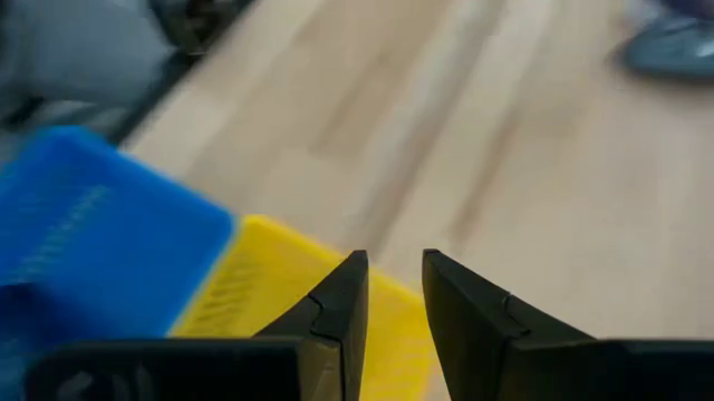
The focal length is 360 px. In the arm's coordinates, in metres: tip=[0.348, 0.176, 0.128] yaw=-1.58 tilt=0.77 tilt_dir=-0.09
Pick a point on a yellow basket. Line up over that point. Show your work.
Yellow basket: at (273, 265)
Going straight down, the gripper lands at: (358, 312)
Error right in the image ≈ -0.052 m
Error up in the image ≈ 0.025 m
Image right, in the arm's axes = (cos(yaw), sin(yaw)) = (cos(-1.58), sin(-1.58)) = (-0.009, -1.000)
Image up, in the arm's axes = (-sin(yaw), cos(yaw)) = (1.000, -0.009)
Move = error right · image right + error up · image up = -0.052 · (-0.009, -1.000) + 0.025 · (1.000, -0.009) = (0.025, 0.052) m
Target = tip + move = (0.348, 0.176) + (0.025, 0.052) = (0.373, 0.228) m
Distance to move = √(0.025² + 0.052²) = 0.058 m
Lined up already (within 0.02 m)? 0.058 ≥ 0.02, so no
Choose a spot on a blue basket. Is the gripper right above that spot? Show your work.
Blue basket: at (115, 238)
Going straight down, the gripper lands at: (358, 312)
Error right in the image ≈ -0.150 m
Error up in the image ≈ 0.040 m
Image right, in the arm's axes = (cos(yaw), sin(yaw)) = (cos(-1.58), sin(-1.58)) = (-0.009, -1.000)
Image up, in the arm's axes = (-sin(yaw), cos(yaw)) = (1.000, -0.009)
Move = error right · image right + error up · image up = -0.150 · (-0.009, -1.000) + 0.040 · (1.000, -0.009) = (0.041, 0.150) m
Target = tip + move = (0.348, 0.176) + (0.041, 0.150) = (0.389, 0.326) m
Distance to move = √(0.041² + 0.150²) = 0.156 m
Lined up (within 0.02 m)? 0.156 ≥ 0.02, so no
